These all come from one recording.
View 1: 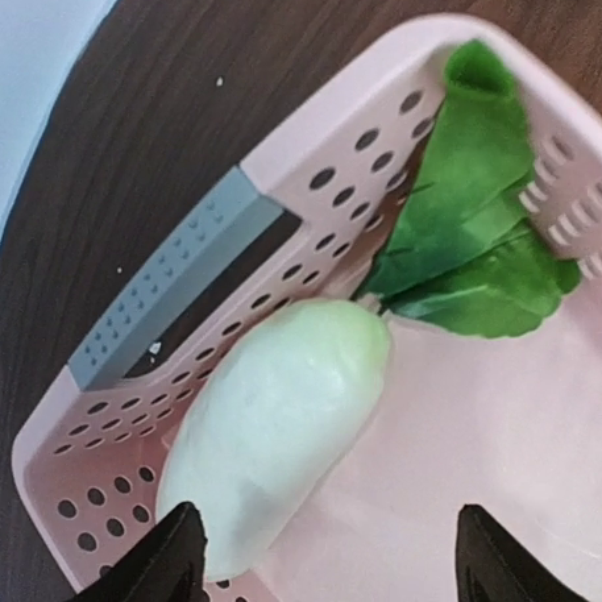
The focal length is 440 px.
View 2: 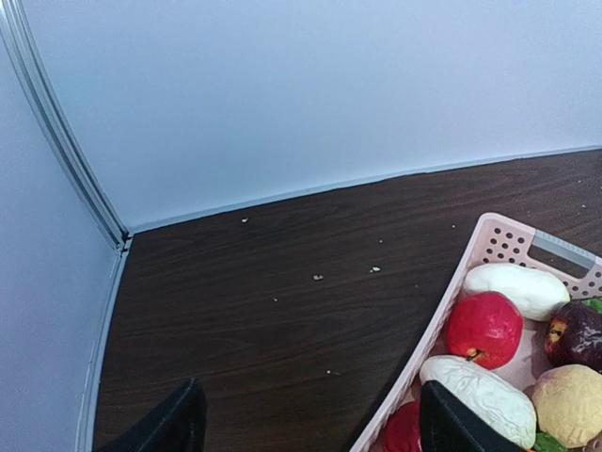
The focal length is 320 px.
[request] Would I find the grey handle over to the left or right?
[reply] right
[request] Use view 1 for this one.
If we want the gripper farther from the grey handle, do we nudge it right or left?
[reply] right
